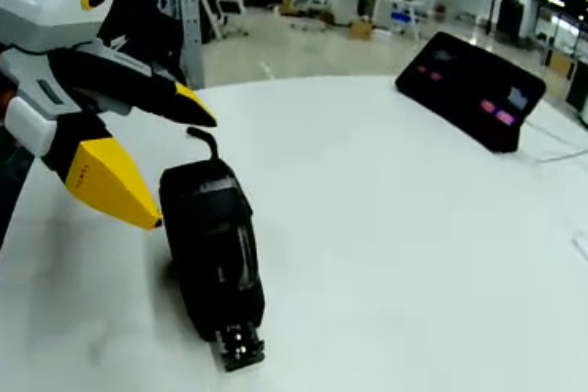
how long the tape measure is in metres? Roughly is fine. Number only. 0.12
Any idea how wide the tape measure is in metres? Roughly is fine. Number only. 0.05
The tape measure — depth in metres? Roughly is fine. Number only. 0.17
